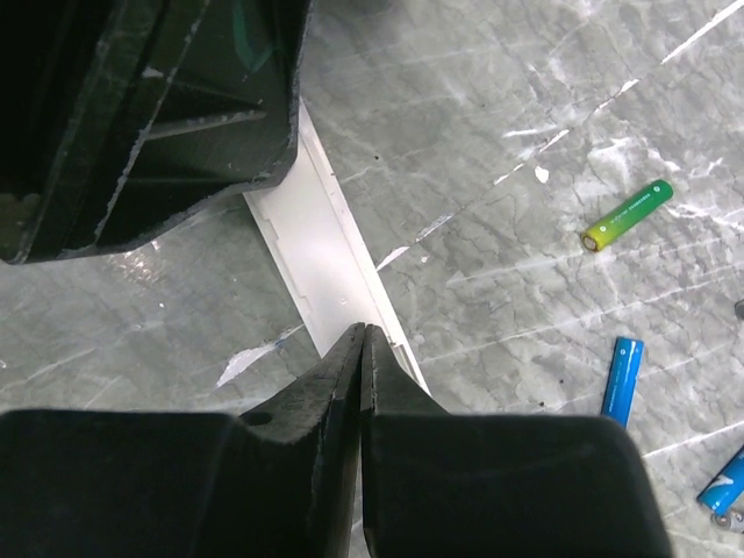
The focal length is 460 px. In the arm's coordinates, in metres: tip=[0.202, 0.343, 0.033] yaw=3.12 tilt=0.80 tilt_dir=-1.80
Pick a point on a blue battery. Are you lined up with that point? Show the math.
Blue battery: pixel (629, 349)
Going straight down, the gripper lands at: (352, 318)
Offset right in the picture ≈ 0.119 m
Offset up in the picture ≈ -0.017 m
Picture right, in the arm's axes = (cos(yaw), sin(yaw)) = (cos(3.12), sin(3.12)) = (-1.000, 0.022)
Picture up, in the arm's axes = (-sin(yaw), cos(yaw)) = (-0.022, -1.000)
Move = offset right × picture right + offset up × picture up = 0.119 × (-1.000, 0.022) + (-0.017) × (-0.022, -1.000) = (-0.119, 0.020) m
Goal = tip + move = (0.202, 0.343) + (-0.119, 0.020) = (0.083, 0.363) m
Length of the move = √((-0.119)² + 0.020²) = 0.121 m
Lined up (within 0.02 m)? 0.121 ≥ 0.02, so no
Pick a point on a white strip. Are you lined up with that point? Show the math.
White strip: pixel (306, 221)
Going straight down, the gripper lands at: (352, 318)
Offset right in the picture ≈ -0.018 m
Offset up in the picture ≈ 0.036 m
Picture right, in the arm's axes = (cos(yaw), sin(yaw)) = (cos(3.12), sin(3.12)) = (-1.000, 0.022)
Picture up, in the arm's axes = (-sin(yaw), cos(yaw)) = (-0.022, -1.000)
Move = offset right × picture right + offset up × picture up = -0.018 × (-1.000, 0.022) + 0.036 × (-0.022, -1.000) = (0.017, -0.036) m
Goal = tip + move = (0.202, 0.343) + (0.017, -0.036) = (0.219, 0.307) m
Length of the move = √(0.017² + (-0.036)²) = 0.040 m
Lined up (within 0.02 m)? 0.040 ≥ 0.02, so no
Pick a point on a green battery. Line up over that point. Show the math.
Green battery: pixel (631, 212)
Going straight down, the gripper lands at: (352, 318)
Offset right in the picture ≈ 0.117 m
Offset up in the picture ≈ 0.041 m
Picture right, in the arm's axes = (cos(yaw), sin(yaw)) = (cos(3.12), sin(3.12)) = (-1.000, 0.022)
Picture up, in the arm's axes = (-sin(yaw), cos(yaw)) = (-0.022, -1.000)
Move = offset right × picture right + offset up × picture up = 0.117 × (-1.000, 0.022) + 0.041 × (-0.022, -1.000) = (-0.118, -0.038) m
Goal = tip + move = (0.202, 0.343) + (-0.118, -0.038) = (0.084, 0.305) m
Length of the move = √((-0.118)² + (-0.038)²) = 0.124 m
Lined up to begin with (within 0.02 m)? 0.124 ≥ 0.02, so no
